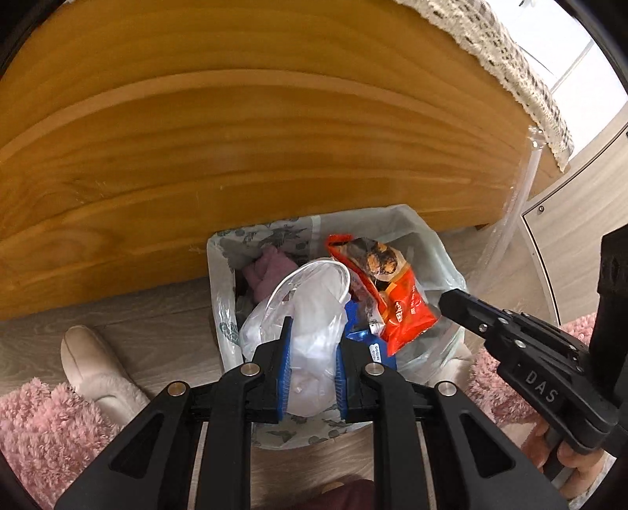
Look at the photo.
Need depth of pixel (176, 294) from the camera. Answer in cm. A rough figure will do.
Roughly 35 cm from the viewpoint.
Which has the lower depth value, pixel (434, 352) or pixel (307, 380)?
The closer one is pixel (307, 380).
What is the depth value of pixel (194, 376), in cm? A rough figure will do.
Approximately 31 cm.
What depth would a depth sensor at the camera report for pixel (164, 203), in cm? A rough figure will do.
The camera is 15 cm from pixel (164, 203).
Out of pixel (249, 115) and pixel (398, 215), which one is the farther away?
Pixel (398, 215), by depth.
